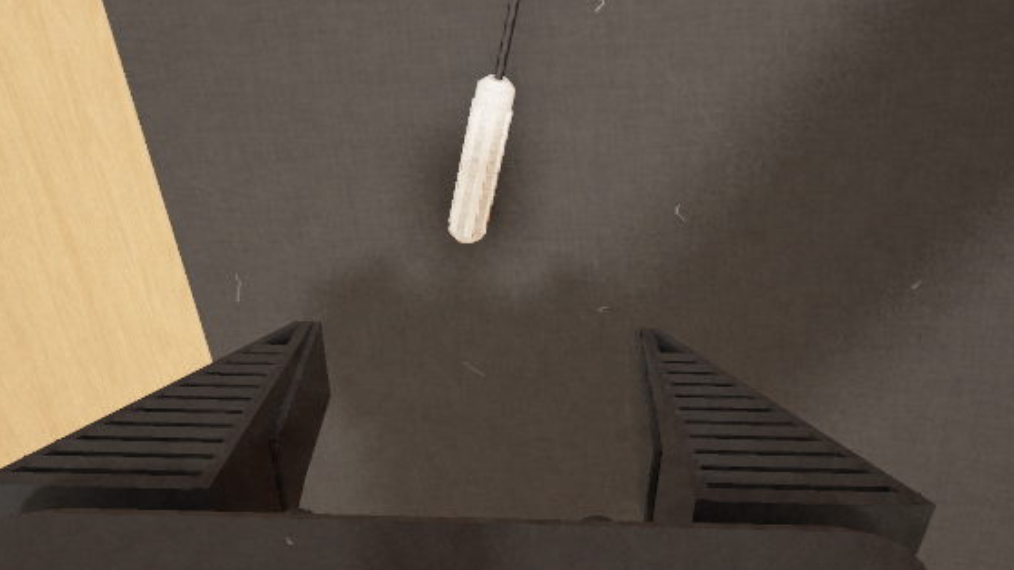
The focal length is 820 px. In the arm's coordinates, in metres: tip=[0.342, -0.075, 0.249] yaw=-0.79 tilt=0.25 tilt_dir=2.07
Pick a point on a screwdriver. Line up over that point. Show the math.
Screwdriver: pixel (488, 126)
Going straight down, the gripper lands at: (608, 104)
Offset right in the image ≈ -0.040 m
Offset up in the image ≈ -0.007 m
Image right, in the arm's axes = (cos(yaw), sin(yaw)) = (cos(-0.79), sin(-0.79)) = (0.704, -0.710)
Image up, in the arm's axes = (-sin(yaw), cos(yaw)) = (0.710, 0.704)
Move = offset right × image right + offset up × image up = -0.040 × (0.704, -0.710) + (-0.007) × (0.710, 0.704) = (-0.033, 0.023) m
Target = tip + move = (0.342, -0.075) + (-0.033, 0.023) = (0.309, -0.052) m
Distance to move = √((-0.033)² + 0.023²) = 0.040 m
Lined up before the move (within 0.02 m)? 0.040 ≥ 0.02, so no
